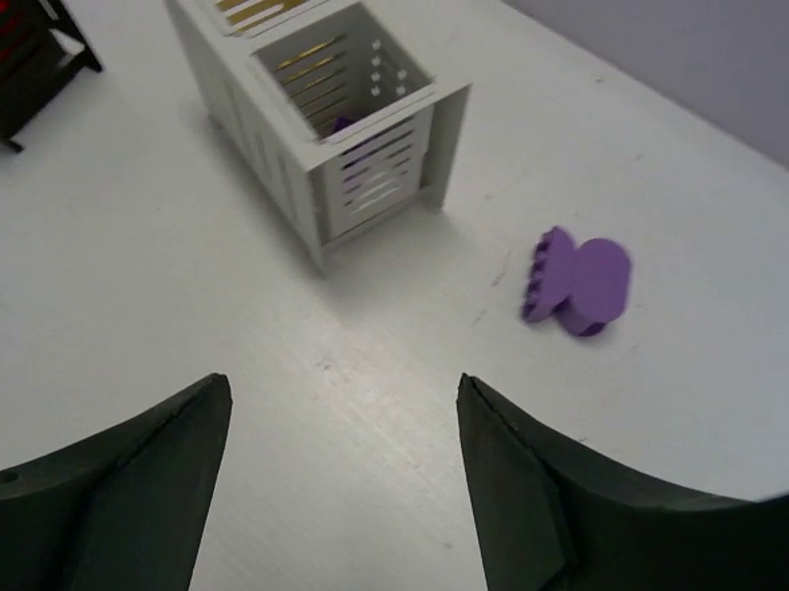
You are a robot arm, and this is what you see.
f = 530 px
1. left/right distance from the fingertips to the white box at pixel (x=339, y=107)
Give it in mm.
left 14 mm
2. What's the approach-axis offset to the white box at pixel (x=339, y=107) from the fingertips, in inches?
11.0 in
